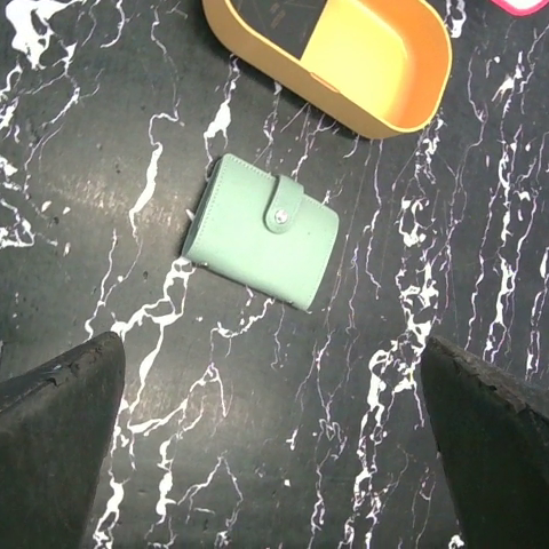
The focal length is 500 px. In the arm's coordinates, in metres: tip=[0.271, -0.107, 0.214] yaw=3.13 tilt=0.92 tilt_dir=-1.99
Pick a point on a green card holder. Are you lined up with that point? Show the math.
Green card holder: at (262, 231)
Where the gripper would land if lowered vertically: (134, 290)
Error right in the picture ≈ 0.086 m
Error up in the picture ≈ 0.039 m
Picture right, in the arm's axes = (cos(yaw), sin(yaw)) = (cos(3.13), sin(3.13)) = (-1.000, 0.012)
Picture up, in the arm's axes = (-sin(yaw), cos(yaw)) = (-0.012, -1.000)
Move = error right × picture right + error up × picture up = 0.086 × (-1.000, 0.012) + 0.039 × (-0.012, -1.000) = (-0.086, -0.038) m
New position = tip + move = (0.271, -0.107) + (-0.086, -0.038) = (0.185, -0.145) m
Distance to move = √((-0.086)² + (-0.038)²) = 0.094 m
Lined up (within 0.02 m)? 0.094 ≥ 0.02, so no
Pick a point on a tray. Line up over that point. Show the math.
Tray: at (357, 54)
Where the gripper would land if lowered vertically: (134, 290)
Error right in the picture ≈ 0.171 m
Error up in the picture ≈ 0.180 m
Picture right, in the arm's axes = (cos(yaw), sin(yaw)) = (cos(3.13), sin(3.13)) = (-1.000, 0.012)
Picture up, in the arm's axes = (-sin(yaw), cos(yaw)) = (-0.012, -1.000)
Move = error right × picture right + error up × picture up = 0.171 × (-1.000, 0.012) + 0.180 × (-0.012, -1.000) = (-0.173, -0.178) m
New position = tip + move = (0.271, -0.107) + (-0.173, -0.178) = (0.098, -0.285) m
Distance to move = √((-0.173)² + (-0.178)²) = 0.248 m
Lined up to begin with (within 0.02 m)? 0.248 ≥ 0.02, so no
